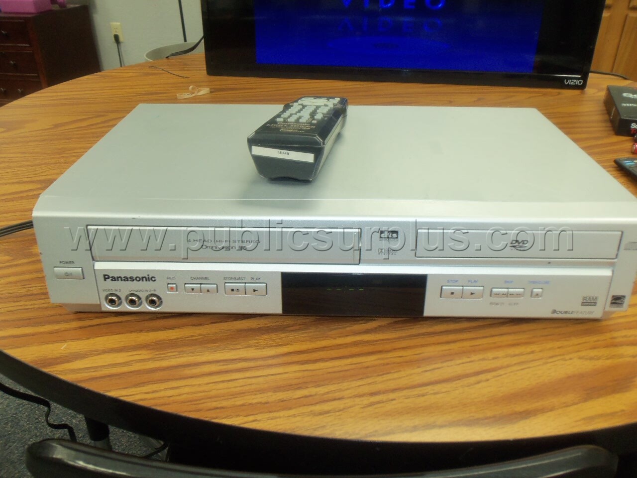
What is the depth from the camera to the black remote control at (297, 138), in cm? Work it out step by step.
Edge pixels: (247, 136), (338, 136)
Real size parallel to the image plane ≈ 8.1 cm
Size in the image = 338 - 247 = 91 px
Focal length ≈ 530 px
Distance = focal length * real size / size in the image = 530 * 8.1 / 91 = 47.2 cm
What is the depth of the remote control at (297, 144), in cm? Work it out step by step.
Edge pixels: (247, 136), (338, 136)
Real size parallel to the image plane ≈ 8.1 cm
Size in the image = 338 - 247 = 91 px
Distance = focal length * real size / size in the image = 530 * 8.1 / 91 = 47.2 cm
